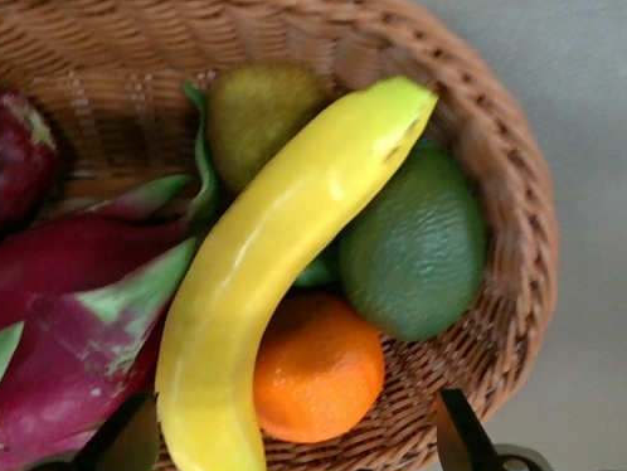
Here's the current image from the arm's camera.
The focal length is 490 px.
Q1. Measure how far the dragon fruit at (x=49, y=323) and pixel (x=339, y=277) are from each other.
A1. Roughly 0.123m.

Q2. Which is the more distant of the dragon fruit at (x=49, y=323) and pixel (x=548, y=66)?
A2. Pixel (x=548, y=66), I'd say.

Q3. If I'm looking through this camera, how far away is pixel (x=361, y=95)?
A3. Somewhere near 0.184m.

Q4. Give me the direct distance from the banana at (x=270, y=296) to pixel (x=495, y=237).
A4. Around 0.098m, point to point.

Q5. Tell me the distance between pixel (x=361, y=95) and pixel (x=307, y=251).
A5. Looks like 0.063m.

Q6. Now find how far pixel (x=161, y=98) is from pixel (x=56, y=277).
A6. I get 0.106m.

